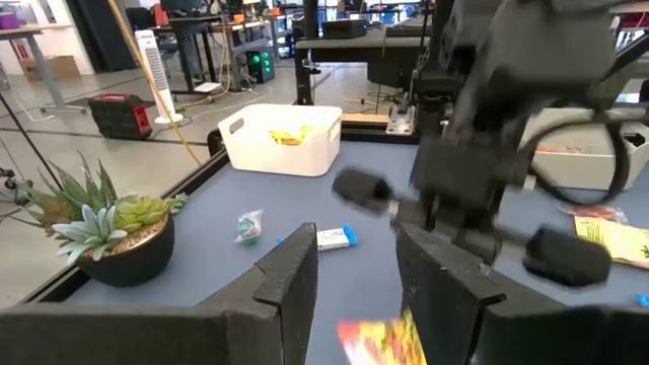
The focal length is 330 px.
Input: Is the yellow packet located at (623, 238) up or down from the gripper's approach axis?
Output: Shift down.
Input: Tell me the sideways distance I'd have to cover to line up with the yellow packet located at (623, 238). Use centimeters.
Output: 31.7 centimeters to the right, approximately.
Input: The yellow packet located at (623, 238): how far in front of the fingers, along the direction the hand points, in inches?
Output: 8.8 inches or so.
